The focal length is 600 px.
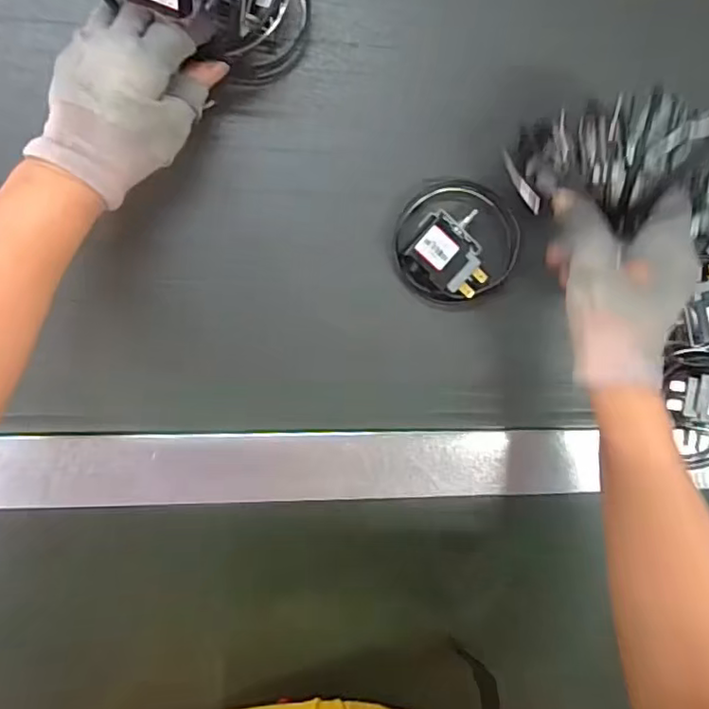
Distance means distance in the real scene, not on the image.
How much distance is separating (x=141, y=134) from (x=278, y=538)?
0.28 m

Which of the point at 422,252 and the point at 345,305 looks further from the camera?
the point at 345,305

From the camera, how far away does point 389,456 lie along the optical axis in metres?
0.44

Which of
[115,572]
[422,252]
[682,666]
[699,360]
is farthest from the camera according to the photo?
[115,572]

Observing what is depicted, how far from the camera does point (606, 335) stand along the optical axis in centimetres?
32.2

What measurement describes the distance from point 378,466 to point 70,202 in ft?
0.85

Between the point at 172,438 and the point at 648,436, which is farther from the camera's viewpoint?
the point at 172,438

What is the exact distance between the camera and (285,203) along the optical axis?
502 millimetres

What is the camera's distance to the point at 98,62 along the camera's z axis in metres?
0.32

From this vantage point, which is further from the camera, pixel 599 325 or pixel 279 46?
pixel 279 46

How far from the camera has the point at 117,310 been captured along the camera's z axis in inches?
19.04

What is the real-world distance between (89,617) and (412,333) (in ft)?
1.10

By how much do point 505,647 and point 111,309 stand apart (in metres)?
0.40

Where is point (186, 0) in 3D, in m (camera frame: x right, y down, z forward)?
(-0.087, -0.184, 0.296)

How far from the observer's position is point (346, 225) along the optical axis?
1.686 ft

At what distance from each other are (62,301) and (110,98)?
188 millimetres

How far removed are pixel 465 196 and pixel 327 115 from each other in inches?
5.03

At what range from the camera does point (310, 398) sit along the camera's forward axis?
1.844ft

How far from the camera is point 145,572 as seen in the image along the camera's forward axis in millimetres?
503

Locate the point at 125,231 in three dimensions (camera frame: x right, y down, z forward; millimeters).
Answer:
(-172, -95, 453)

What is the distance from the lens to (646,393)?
318mm

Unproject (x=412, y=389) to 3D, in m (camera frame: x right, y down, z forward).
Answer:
(0.054, 0.029, 0.552)

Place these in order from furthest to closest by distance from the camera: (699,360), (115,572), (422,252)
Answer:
1. (115,572)
2. (699,360)
3. (422,252)
